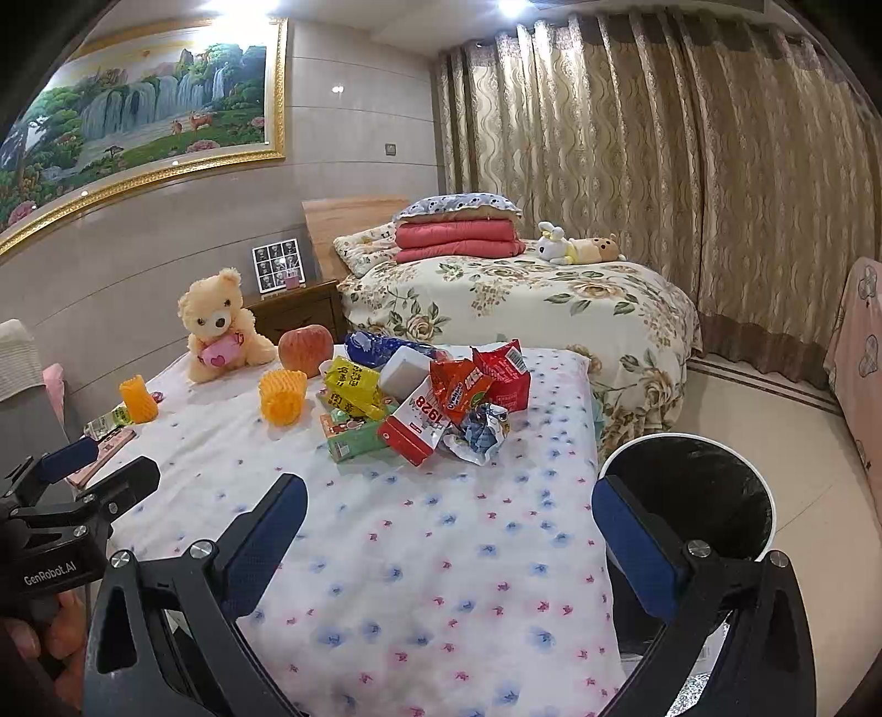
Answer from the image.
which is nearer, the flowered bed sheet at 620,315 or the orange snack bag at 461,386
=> the orange snack bag
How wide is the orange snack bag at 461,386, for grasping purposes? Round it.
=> 6 cm
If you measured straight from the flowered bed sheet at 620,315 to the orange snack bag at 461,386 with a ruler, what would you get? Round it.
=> 72 cm
